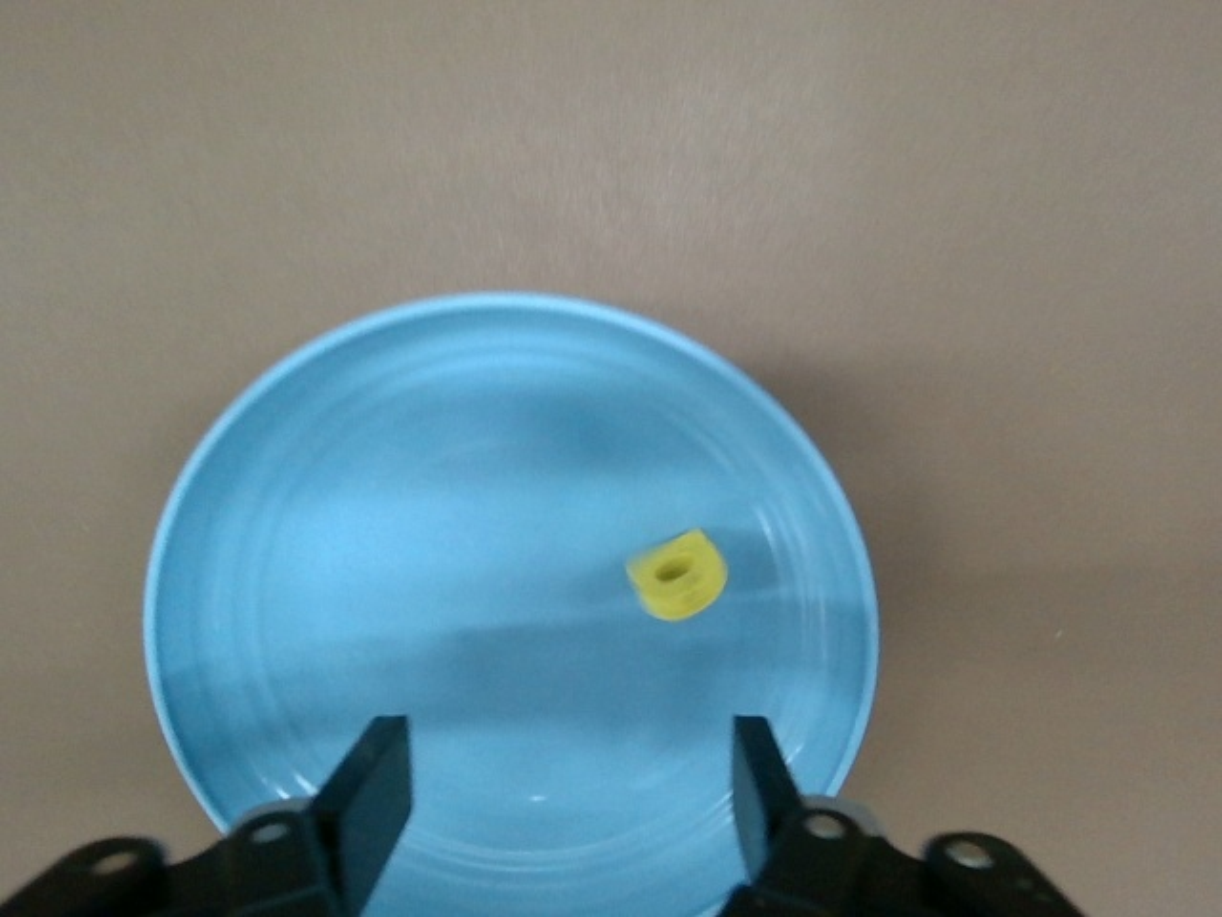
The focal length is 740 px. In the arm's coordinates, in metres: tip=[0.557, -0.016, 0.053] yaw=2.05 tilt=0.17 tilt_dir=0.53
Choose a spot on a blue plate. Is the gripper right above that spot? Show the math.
Blue plate: at (405, 524)
Going straight down, the gripper lands at: (580, 629)
Error right in the picture ~ -0.048 m
Error up in the picture ~ 0.033 m
Picture right, in the arm's axes = (cos(yaw), sin(yaw)) = (cos(2.05), sin(2.05)) = (-0.461, 0.887)
Picture up, in the arm's axes = (-sin(yaw), cos(yaw)) = (-0.887, -0.461)
Move = error right * picture right + error up * picture up = -0.048 * (-0.461, 0.887) + 0.033 * (-0.887, -0.461) = (-0.007, -0.058) m
Goal = tip + move = (0.557, -0.016) + (-0.007, -0.058) = (0.550, -0.074) m
Distance to move = sqrt((-0.007)**2 + (-0.058)**2) = 0.058 m
Lined up (within 0.02 m)? 0.058 >= 0.02, so no
